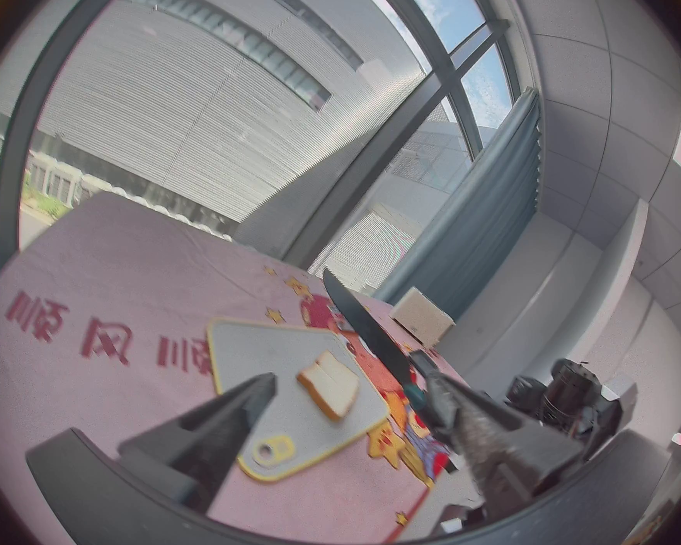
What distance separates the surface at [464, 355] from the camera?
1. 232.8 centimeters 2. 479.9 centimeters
1. 232.8 centimeters
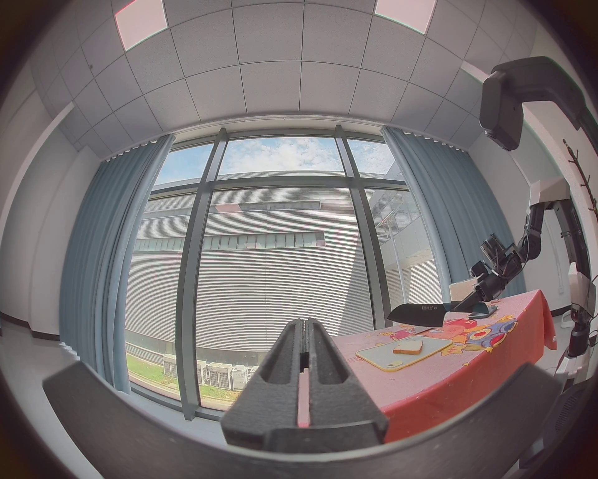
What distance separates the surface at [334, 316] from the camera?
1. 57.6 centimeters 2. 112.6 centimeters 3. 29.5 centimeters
2. 112.6 centimeters
